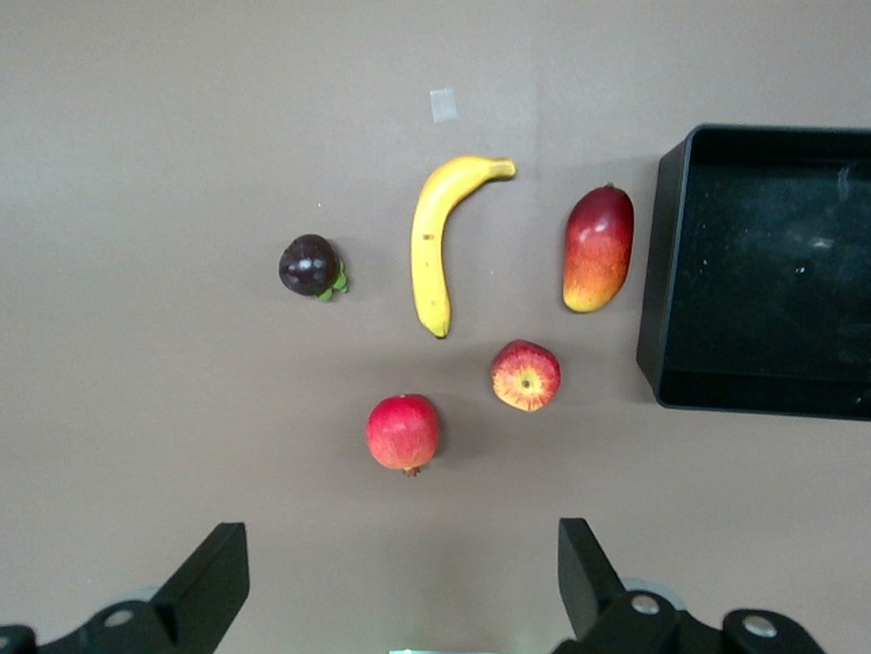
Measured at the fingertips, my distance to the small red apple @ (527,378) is 35.9 cm.
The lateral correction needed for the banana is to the right.
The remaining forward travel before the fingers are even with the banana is 36.1 cm.
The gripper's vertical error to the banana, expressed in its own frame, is 18.5 cm up.
